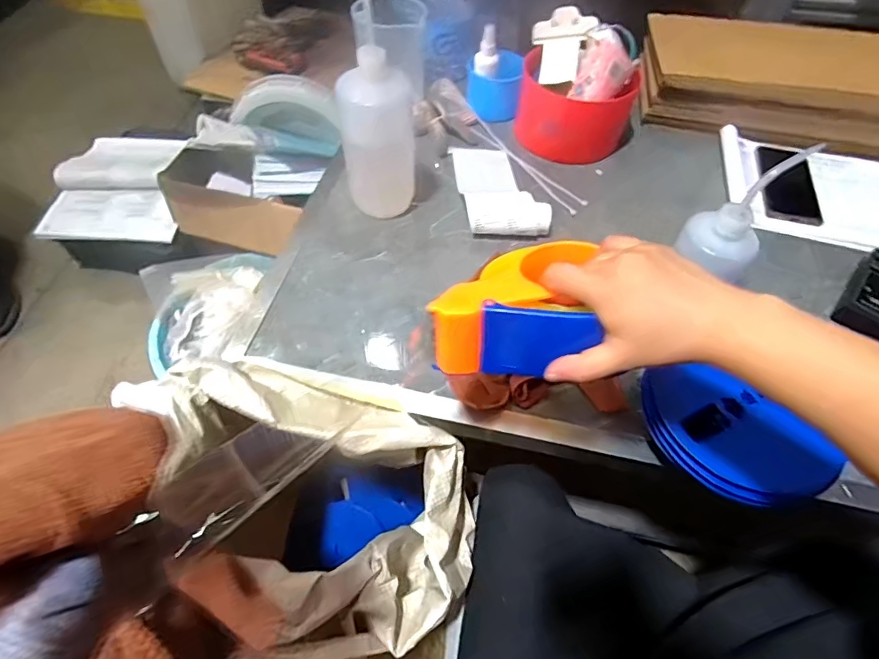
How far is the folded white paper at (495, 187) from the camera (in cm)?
69.1
